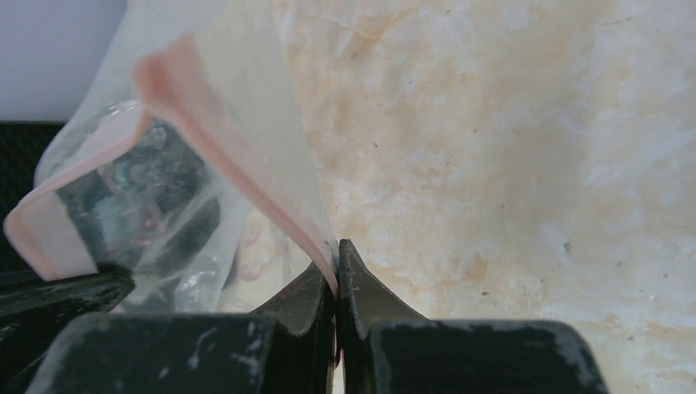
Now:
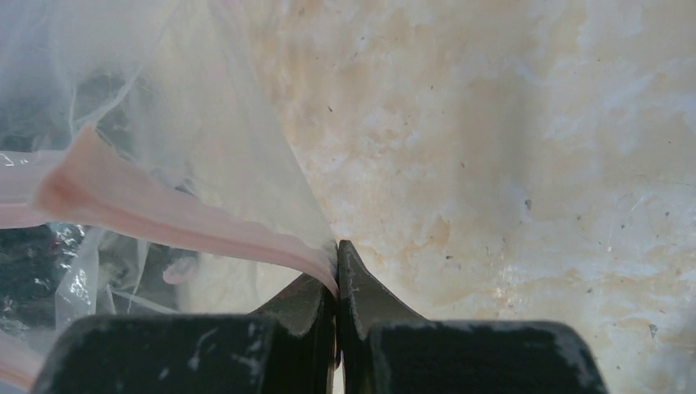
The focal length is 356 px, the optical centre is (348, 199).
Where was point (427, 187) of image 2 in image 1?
[466, 224]
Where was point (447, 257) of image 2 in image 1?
[484, 293]
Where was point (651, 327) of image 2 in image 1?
[695, 381]
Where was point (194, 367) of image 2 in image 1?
on the gripper
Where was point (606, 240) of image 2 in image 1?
[648, 288]
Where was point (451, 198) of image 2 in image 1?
[490, 236]
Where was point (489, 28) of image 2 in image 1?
[533, 79]
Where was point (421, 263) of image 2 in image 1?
[457, 297]
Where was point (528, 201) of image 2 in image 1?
[567, 244]
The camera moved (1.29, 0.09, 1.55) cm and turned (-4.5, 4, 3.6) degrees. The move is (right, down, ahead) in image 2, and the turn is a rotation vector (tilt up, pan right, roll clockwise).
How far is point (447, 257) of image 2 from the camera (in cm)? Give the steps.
Match in image 1: (484, 293)
Lens distortion: small
Corrected for the turn = (484, 293) rotated by (4.5, -4, -3.6) degrees = (459, 254)
Shift in x = 459 - 447 = 12 px
Pixels from centre = 459 - 348 = 111 px
Depth = (focal length * move right - pixels from centre * move ahead) / shift = (356 * 1.29 - 111 * 1.55) / 12 = (459.24 - 172.05) / 12 = 287.19 / 12 = 23.9 cm
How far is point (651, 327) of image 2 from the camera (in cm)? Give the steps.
Match in image 1: (695, 381)
Lens distortion: small
Corrected for the turn = (695, 381) rotated by (4.5, -4, -3.6) degrees = (648, 318)
Shift in y = 318 - 327 = -9 px, too small to triangulate
Estimated depth: about 17.7 cm
